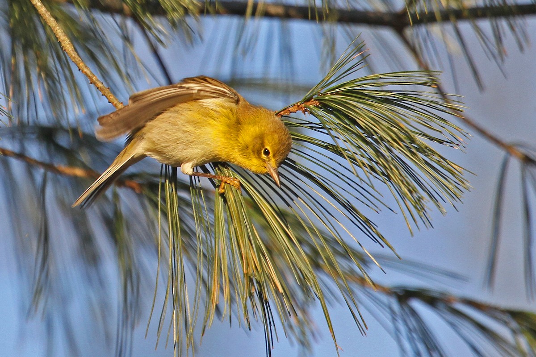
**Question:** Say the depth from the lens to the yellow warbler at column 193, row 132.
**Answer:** 39.9 centimetres

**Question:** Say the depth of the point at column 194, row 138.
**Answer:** 39.5 centimetres

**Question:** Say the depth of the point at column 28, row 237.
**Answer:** 43.2 centimetres

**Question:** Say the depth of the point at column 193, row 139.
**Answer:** 39.4 centimetres

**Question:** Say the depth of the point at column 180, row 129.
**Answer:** 40.0 centimetres

